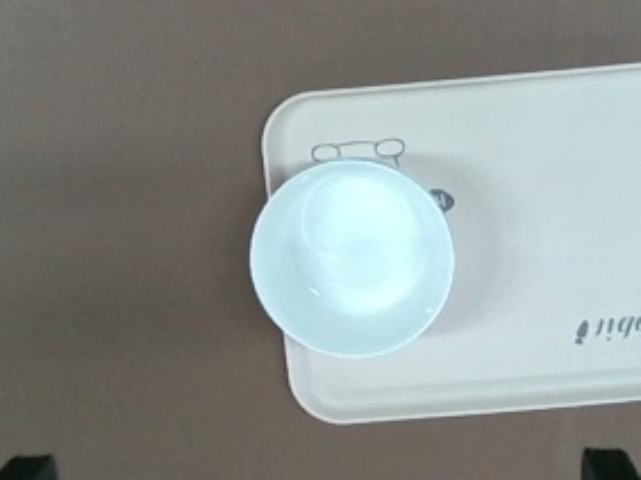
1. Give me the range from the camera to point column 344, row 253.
Its depth is about 22.0 inches.
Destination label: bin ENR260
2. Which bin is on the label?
Bin ENR260
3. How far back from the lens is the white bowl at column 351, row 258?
I'd say 22.0 inches.
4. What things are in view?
A pale bowl, a light printed tray, a brown surface and two dark gripper tips are in view.
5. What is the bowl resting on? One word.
Tray
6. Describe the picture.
A pale, round bowl sits at one end of a light tray with printed drawings and lettering, on a plain brown surface.
